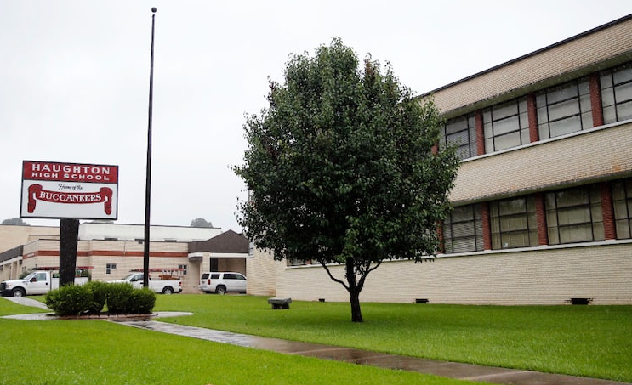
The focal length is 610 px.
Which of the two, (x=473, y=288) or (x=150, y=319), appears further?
(x=473, y=288)

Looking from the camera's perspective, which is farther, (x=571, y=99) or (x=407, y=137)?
(x=571, y=99)

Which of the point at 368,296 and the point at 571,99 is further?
the point at 368,296

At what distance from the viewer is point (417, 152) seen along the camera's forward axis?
53.7 ft

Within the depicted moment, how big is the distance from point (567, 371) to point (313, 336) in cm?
595

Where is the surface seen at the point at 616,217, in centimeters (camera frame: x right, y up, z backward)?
(987, -84, -1995)

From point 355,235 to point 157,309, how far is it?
42.1ft

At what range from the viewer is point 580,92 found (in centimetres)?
2144

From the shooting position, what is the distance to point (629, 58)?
64.4ft

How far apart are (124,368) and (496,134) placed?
1936 cm

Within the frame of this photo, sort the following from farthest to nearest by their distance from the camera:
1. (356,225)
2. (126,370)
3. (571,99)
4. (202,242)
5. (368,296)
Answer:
(202,242) > (368,296) > (571,99) > (356,225) > (126,370)

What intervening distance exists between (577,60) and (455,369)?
16254 mm

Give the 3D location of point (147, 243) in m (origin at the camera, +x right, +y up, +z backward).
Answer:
(-5.79, -1.75, -21.07)

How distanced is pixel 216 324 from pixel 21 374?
27.5 ft

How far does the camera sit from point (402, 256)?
53.2 feet

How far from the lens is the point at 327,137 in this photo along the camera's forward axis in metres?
14.8

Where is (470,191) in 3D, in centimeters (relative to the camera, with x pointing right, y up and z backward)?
(628, 3, -2472)

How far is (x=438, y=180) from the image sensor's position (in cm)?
1629

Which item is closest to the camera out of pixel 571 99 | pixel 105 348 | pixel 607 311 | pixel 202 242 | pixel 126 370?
pixel 126 370

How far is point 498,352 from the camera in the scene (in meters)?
9.80

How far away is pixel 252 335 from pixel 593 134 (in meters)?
13.9

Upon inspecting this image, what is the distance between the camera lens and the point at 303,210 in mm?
16036

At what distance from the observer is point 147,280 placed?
21.7 metres
